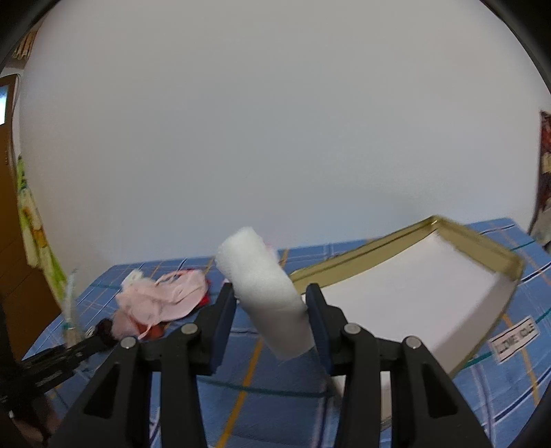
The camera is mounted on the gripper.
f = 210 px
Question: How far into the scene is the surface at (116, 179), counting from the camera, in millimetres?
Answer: approximately 478 mm

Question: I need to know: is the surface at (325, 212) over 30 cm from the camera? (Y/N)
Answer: Y

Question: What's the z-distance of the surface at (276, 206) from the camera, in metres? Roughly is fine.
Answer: approximately 0.42 m

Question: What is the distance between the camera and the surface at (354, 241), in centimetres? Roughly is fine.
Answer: approximately 41 cm

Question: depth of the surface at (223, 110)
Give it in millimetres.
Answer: approximately 350 mm

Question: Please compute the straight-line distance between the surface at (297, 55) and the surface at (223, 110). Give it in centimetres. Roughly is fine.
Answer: approximately 18 cm

